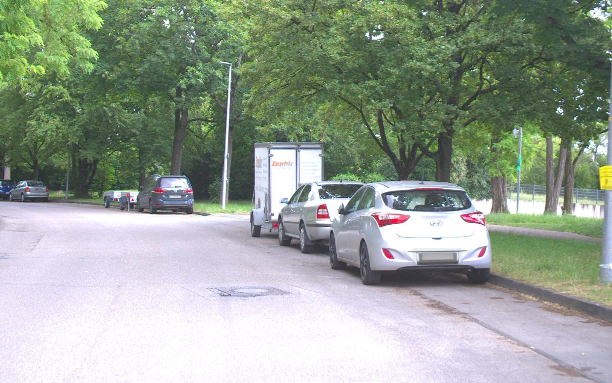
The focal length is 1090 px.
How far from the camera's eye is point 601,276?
555 inches

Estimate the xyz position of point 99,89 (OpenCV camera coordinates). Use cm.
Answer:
(-1132, -537, 6043)

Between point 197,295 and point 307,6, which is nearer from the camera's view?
point 197,295

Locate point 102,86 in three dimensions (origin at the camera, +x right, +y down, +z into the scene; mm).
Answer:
(-11403, -5647, 61707)

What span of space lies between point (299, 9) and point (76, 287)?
11.9 m

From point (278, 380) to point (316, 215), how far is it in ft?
44.1

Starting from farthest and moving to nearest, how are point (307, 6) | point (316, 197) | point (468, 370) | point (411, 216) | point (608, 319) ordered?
point (307, 6) > point (316, 197) > point (411, 216) > point (608, 319) > point (468, 370)

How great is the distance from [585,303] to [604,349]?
2.49 m

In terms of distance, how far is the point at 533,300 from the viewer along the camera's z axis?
45.0 feet

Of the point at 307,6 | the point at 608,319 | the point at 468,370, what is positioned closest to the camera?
the point at 468,370

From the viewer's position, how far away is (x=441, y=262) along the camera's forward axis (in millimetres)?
14936

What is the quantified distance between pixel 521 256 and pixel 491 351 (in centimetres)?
851

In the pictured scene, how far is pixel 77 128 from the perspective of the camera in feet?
226

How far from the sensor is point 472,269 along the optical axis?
15.0 metres

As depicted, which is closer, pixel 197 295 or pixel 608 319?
pixel 608 319

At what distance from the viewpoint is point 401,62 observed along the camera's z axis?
81.2ft

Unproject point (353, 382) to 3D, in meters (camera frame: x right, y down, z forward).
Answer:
(0.37, 1.47, 8.29)

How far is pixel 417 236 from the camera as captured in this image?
1488 cm

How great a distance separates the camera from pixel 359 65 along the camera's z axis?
25.0 m

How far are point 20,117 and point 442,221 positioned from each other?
2363 inches

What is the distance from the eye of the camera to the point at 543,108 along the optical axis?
81.9 feet

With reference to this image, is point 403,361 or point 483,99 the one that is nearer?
point 403,361

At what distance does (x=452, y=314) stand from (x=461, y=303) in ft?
3.58
